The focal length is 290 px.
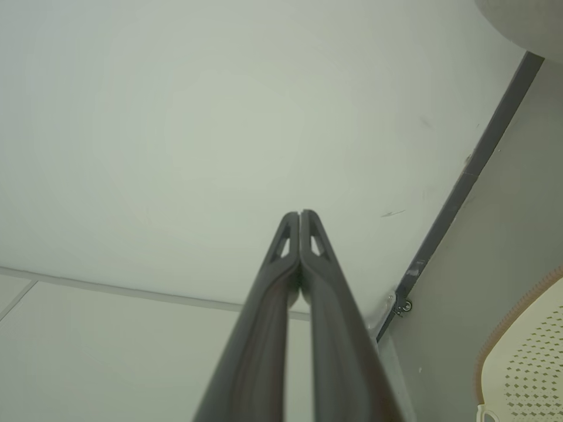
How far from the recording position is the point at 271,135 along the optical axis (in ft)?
2.36

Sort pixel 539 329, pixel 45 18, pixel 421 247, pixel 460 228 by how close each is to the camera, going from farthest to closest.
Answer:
1. pixel 421 247
2. pixel 460 228
3. pixel 45 18
4. pixel 539 329

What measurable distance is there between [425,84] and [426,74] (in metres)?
0.02

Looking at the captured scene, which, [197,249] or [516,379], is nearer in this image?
[516,379]

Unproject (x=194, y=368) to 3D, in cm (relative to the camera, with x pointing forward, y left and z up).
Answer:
(84.2, 26.5, -48.0)

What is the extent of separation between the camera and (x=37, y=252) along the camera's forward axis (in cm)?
95.4

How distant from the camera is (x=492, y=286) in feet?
2.12

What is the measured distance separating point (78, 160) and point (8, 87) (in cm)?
20.6

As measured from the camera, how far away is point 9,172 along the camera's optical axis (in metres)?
0.78

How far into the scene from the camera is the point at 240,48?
618mm

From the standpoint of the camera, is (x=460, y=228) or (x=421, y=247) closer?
(x=460, y=228)

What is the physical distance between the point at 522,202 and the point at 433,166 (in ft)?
0.70

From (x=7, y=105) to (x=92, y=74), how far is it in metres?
0.24

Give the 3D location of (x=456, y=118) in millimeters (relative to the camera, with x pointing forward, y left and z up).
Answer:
(679, -413, 220)

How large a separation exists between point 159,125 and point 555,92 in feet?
2.84

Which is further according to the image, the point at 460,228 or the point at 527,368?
the point at 460,228

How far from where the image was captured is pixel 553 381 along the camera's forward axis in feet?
1.40

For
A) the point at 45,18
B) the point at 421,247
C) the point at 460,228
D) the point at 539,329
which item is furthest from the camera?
the point at 421,247

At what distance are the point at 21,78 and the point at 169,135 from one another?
335 mm

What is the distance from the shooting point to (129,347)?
2.773ft

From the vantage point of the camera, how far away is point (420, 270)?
0.94 m

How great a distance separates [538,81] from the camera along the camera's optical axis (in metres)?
0.61

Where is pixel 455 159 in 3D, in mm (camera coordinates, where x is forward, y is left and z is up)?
(733, -446, 132)
